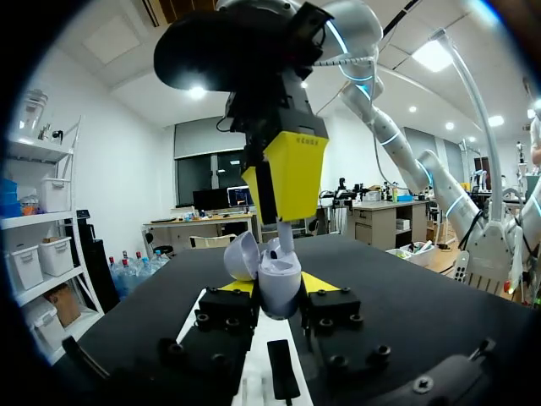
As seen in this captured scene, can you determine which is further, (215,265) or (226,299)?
(215,265)

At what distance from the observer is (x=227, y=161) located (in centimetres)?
289.6

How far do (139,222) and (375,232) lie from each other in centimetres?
303.1

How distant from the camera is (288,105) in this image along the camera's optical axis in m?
0.071

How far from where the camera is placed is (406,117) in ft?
8.496

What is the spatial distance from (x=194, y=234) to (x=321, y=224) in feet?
6.439

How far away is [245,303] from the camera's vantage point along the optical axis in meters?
0.071

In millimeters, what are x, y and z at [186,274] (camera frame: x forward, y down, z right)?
(411, 184, -250)

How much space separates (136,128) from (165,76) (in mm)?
2920

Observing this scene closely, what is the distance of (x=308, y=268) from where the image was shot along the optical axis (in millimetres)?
420

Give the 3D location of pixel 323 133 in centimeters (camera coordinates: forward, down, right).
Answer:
(7.5, -3.4, 2.1)

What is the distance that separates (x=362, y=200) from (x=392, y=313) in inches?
85.21

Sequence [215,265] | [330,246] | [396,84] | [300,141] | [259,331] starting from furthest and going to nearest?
1. [396,84]
2. [330,246]
3. [215,265]
4. [259,331]
5. [300,141]

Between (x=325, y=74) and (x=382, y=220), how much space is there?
6.234ft

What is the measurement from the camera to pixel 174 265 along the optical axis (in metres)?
0.479

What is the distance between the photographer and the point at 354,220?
1.988 meters

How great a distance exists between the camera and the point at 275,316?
3.63 inches

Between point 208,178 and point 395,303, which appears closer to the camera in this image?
point 395,303

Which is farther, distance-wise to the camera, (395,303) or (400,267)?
(400,267)

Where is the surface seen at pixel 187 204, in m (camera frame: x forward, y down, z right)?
(2.837, -0.039, -1.603)

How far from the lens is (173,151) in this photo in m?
2.708

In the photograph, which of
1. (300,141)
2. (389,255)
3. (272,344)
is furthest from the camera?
(389,255)

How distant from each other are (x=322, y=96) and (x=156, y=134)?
289.8 centimetres
